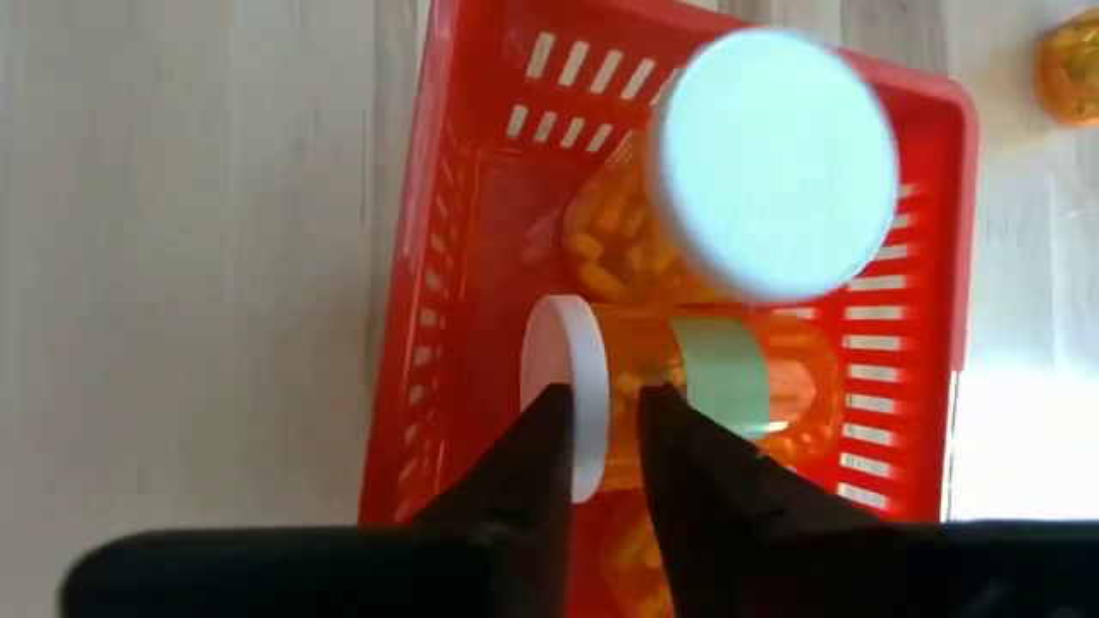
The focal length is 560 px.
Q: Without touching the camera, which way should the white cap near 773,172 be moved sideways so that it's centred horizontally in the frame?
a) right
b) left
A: b) left
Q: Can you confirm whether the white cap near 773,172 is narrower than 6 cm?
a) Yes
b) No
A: a) Yes
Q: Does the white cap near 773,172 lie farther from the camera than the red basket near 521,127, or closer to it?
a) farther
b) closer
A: b) closer
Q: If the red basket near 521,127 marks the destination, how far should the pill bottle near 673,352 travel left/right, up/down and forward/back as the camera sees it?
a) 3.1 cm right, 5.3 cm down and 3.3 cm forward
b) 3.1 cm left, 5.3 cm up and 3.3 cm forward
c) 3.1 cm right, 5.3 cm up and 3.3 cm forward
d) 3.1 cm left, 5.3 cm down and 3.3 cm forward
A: b) 3.1 cm left, 5.3 cm up and 3.3 cm forward
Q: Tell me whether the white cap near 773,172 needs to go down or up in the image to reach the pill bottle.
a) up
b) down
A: b) down
